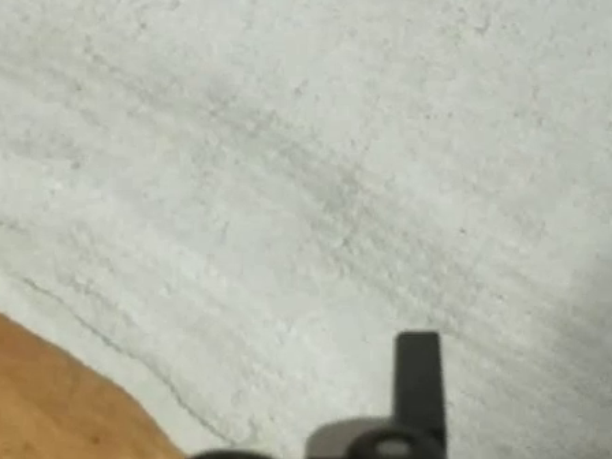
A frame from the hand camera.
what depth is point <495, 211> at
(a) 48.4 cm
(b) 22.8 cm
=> (b) 22.8 cm
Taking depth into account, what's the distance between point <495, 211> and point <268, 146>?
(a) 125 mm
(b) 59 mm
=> (b) 59 mm
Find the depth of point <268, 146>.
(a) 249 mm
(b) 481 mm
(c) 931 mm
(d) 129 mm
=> (a) 249 mm
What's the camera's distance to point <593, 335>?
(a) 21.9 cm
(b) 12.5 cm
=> (a) 21.9 cm
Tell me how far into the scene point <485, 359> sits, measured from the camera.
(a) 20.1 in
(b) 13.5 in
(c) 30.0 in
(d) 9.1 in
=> (d) 9.1 in
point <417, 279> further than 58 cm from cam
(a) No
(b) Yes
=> (a) No
